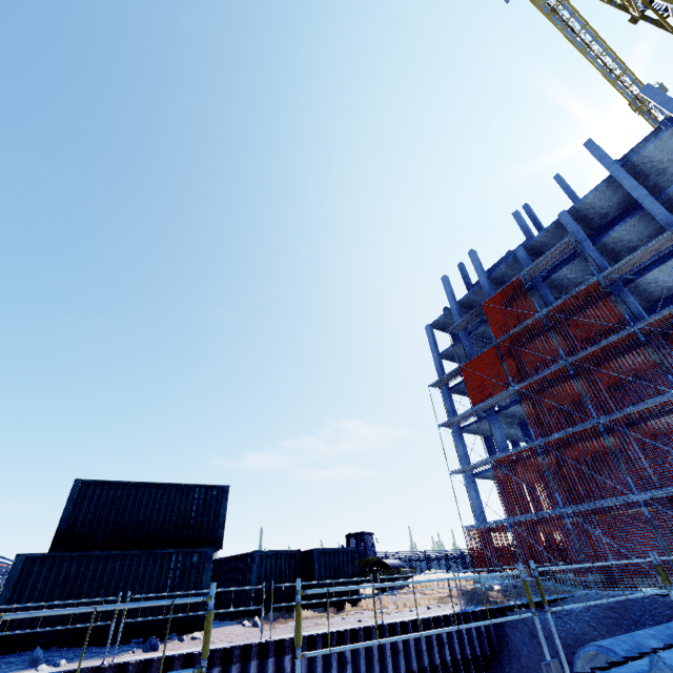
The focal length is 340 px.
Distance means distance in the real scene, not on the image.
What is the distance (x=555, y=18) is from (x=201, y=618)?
184ft

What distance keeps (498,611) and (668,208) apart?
2585cm

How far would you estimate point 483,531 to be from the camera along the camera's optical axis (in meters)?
24.0

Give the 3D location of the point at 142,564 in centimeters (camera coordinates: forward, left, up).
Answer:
(1202, 693, -813)

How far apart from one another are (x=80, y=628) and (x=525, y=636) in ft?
51.2

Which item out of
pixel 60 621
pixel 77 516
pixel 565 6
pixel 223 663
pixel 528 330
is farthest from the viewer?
pixel 565 6

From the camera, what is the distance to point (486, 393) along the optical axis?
86.7ft

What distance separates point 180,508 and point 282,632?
6.48 meters

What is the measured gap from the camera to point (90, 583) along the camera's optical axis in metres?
11.2

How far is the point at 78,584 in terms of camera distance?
36.2 feet

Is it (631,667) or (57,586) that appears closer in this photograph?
(631,667)

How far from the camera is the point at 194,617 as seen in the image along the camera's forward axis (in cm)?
1188

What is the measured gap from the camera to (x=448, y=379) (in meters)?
31.6

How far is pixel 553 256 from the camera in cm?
2508

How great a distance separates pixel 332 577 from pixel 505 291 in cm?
2329

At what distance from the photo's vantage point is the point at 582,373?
68.0 ft

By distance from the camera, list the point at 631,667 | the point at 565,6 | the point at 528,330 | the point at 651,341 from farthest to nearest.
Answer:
the point at 565,6
the point at 528,330
the point at 651,341
the point at 631,667

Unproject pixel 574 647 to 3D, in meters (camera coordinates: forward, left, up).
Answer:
(12.31, -8.71, -11.37)

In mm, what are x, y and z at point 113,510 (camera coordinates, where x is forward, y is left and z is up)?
(13523, 8980, -6994)

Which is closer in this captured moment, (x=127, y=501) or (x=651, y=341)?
(x=127, y=501)

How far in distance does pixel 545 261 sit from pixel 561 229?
4.70m

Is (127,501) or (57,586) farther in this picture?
(127,501)

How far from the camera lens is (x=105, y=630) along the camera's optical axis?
10789 mm
